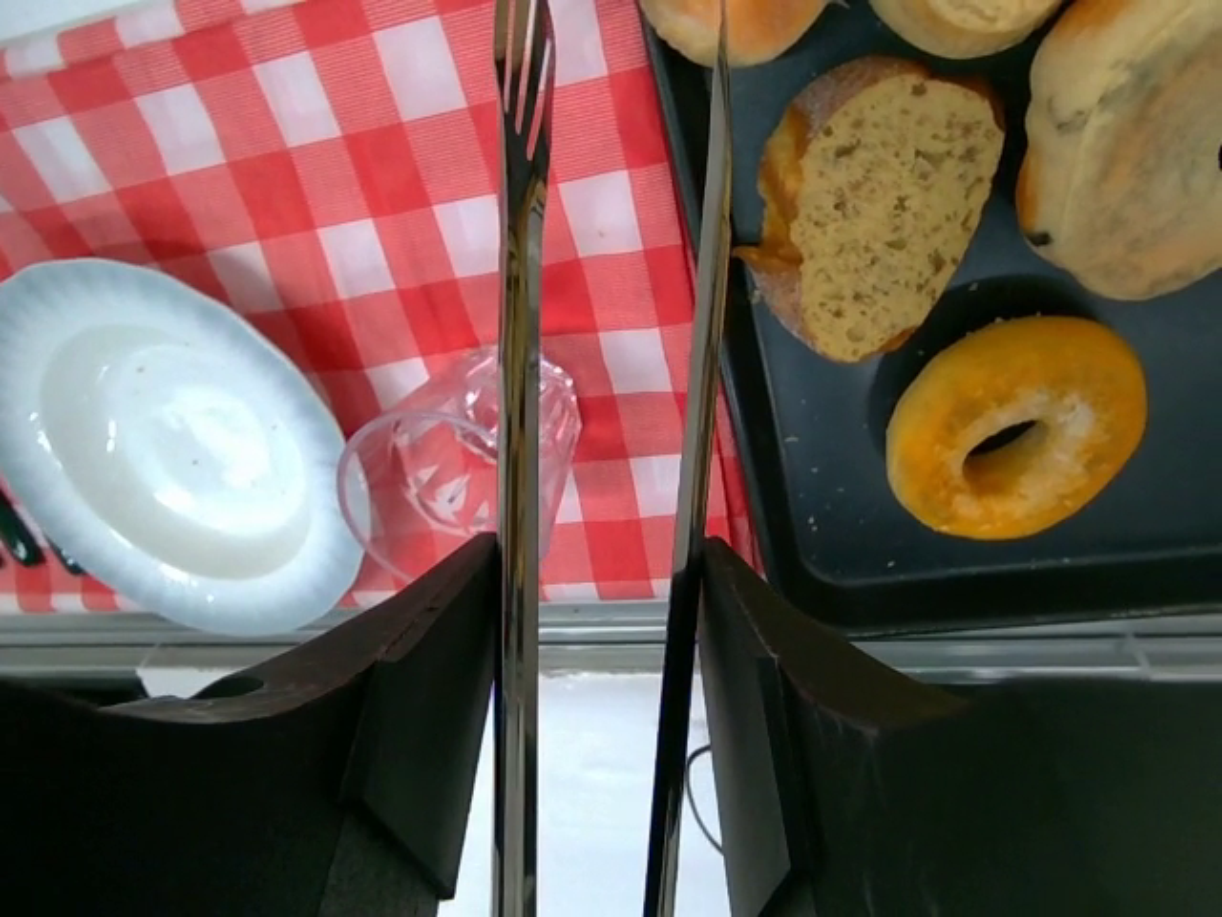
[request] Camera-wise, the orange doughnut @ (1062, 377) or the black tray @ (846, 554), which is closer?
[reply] The orange doughnut is nearer.
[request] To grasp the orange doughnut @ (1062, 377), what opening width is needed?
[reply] I'd say 0.10 metres.
